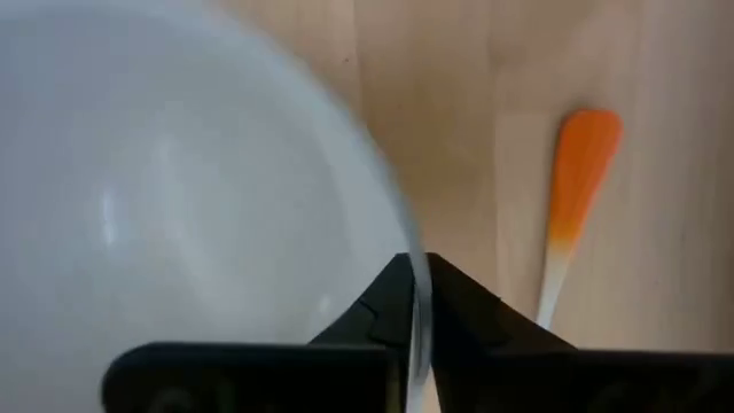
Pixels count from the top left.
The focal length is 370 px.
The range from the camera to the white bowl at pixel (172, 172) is 14 centimetres.
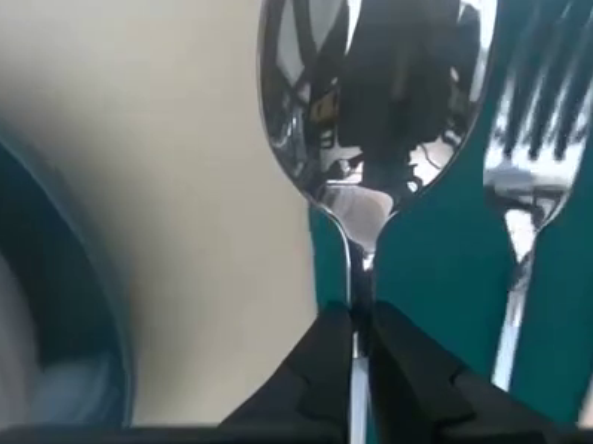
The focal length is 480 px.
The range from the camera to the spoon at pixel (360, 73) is 10 centimetres.
